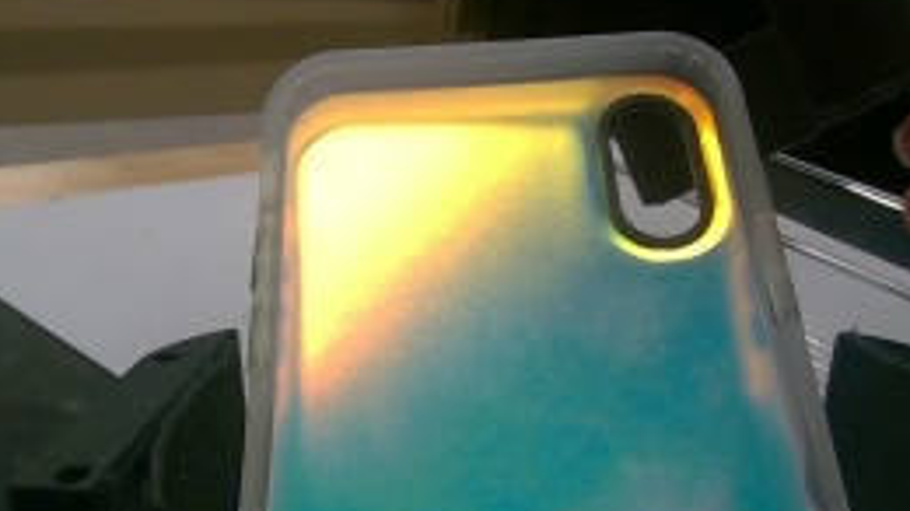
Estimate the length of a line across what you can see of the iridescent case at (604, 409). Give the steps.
Physical size ≈ 6.4 cm
Opposite edges: (253, 409), (817, 409)
Apparent size = 817 − 253 = 564 px
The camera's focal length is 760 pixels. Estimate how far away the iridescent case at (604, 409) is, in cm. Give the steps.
Depth = focal length × physical size / apparent size = 760 × 6.4 / 564 = 8.6 cm
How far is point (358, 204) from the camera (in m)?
0.099
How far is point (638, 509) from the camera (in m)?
0.083
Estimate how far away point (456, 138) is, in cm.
10.1
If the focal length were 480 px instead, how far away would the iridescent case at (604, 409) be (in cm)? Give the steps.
Depth = focal length × physical size / apparent size = 480 × 6.4 / 564 = 5.4 cm
